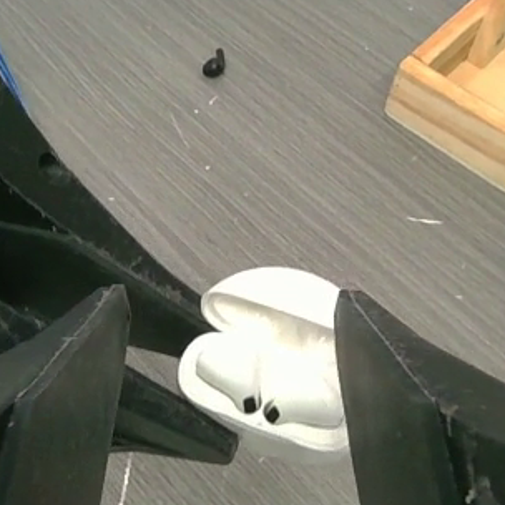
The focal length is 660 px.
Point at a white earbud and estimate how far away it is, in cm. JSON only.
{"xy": [301, 396], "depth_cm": 16.0}
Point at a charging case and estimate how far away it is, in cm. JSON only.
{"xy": [271, 313], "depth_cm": 16.5}
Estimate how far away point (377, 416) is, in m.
0.11
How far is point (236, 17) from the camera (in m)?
0.57
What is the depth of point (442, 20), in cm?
57.8
